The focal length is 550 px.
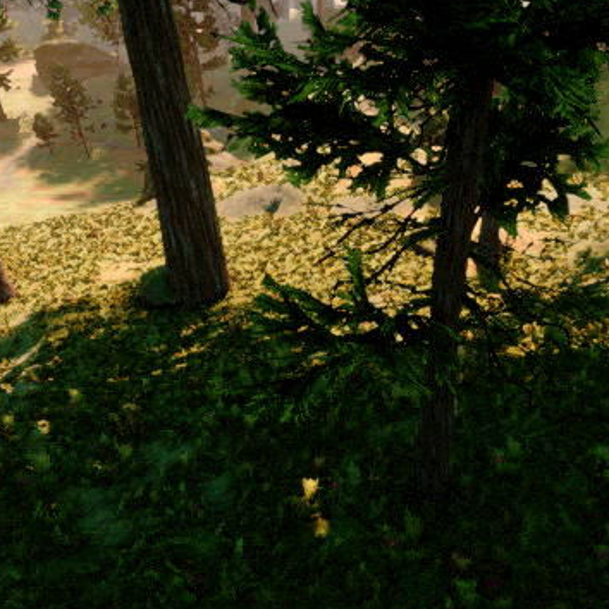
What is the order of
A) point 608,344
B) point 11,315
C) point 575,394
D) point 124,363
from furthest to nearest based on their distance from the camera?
point 11,315 → point 124,363 → point 608,344 → point 575,394

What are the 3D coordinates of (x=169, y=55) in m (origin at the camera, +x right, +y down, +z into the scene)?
(-3.62, -6.95, 15.89)

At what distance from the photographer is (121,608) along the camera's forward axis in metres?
6.65

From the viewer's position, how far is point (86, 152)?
4879cm

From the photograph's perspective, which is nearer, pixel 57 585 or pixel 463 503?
pixel 463 503

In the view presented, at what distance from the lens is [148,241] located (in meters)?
27.7

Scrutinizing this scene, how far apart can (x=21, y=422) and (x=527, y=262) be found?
14.3 metres

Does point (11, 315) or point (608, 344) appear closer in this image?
point (608, 344)

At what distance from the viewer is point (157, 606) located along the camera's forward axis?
636 centimetres

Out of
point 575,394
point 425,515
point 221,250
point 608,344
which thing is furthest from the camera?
point 221,250

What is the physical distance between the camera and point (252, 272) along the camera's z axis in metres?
21.2

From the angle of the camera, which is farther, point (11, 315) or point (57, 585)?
point (11, 315)

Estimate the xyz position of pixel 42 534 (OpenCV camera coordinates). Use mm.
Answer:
(-3495, 3136, 8408)

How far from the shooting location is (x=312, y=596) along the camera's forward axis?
20.3 ft

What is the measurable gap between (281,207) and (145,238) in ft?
22.5

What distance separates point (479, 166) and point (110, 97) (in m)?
62.1

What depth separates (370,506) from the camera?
23.5 ft

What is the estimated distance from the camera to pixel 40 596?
7.40 meters

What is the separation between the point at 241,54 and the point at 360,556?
5.85 metres

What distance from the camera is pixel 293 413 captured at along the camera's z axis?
13.6 feet

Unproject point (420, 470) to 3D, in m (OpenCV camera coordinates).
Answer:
(1.50, 2.09, 6.88)

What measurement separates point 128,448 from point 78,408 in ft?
7.57

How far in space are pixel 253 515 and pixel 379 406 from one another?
2868 millimetres
